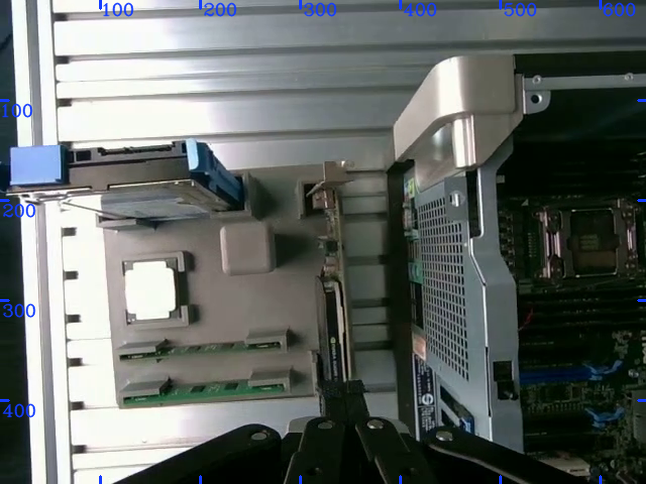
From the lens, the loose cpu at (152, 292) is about 34 cm away.
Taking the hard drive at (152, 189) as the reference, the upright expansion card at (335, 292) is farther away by 6 cm.
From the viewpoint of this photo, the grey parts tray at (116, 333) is 36 cm away.
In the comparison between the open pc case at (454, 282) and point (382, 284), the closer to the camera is the open pc case at (454, 282).
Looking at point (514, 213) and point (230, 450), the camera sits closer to point (230, 450).
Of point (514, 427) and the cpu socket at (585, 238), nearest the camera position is point (514, 427).
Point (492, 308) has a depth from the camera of 20 cm.
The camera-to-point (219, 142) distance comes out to 37 cm.
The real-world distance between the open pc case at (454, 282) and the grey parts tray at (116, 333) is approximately 29 cm.
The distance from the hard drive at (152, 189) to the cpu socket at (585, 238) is 36 cm.
